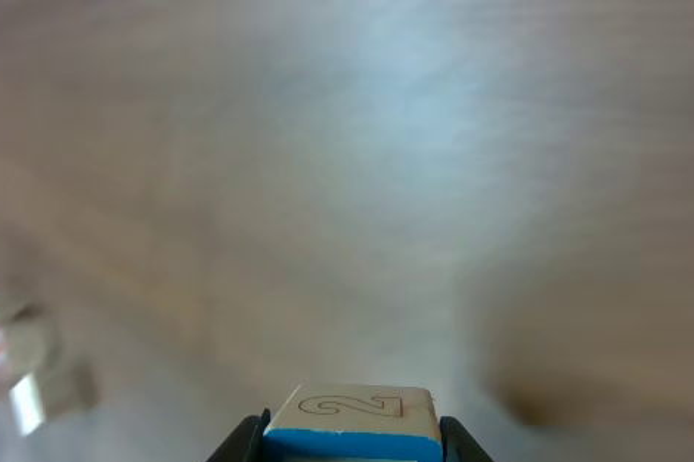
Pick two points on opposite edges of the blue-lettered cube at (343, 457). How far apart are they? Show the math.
True span ~ 2.9 cm
Edge pixels: (265, 457), (442, 457)
Span in pixels = 442 - 265 = 177 px
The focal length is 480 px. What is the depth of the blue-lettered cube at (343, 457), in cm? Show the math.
Distance from the camera = focal length * true span / span in pixels = 480 * 2.9 / 177 = 7.9 cm
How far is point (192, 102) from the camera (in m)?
0.181
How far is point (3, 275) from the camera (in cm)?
37.2
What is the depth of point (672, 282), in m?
0.091
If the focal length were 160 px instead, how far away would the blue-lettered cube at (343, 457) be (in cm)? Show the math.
Distance from the camera = focal length * true span / span in pixels = 160 * 2.9 / 177 = 2.6 cm
